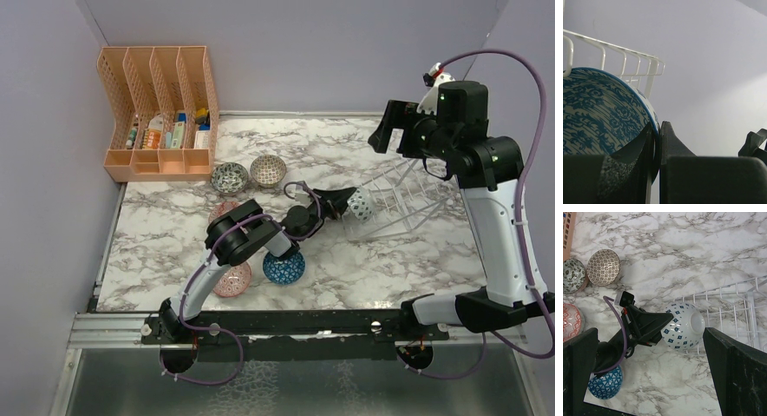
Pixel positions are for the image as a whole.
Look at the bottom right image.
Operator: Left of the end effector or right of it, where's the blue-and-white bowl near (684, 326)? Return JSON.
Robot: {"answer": "right"}
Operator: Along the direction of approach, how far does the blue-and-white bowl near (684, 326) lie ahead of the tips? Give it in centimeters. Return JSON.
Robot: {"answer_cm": 12.5}
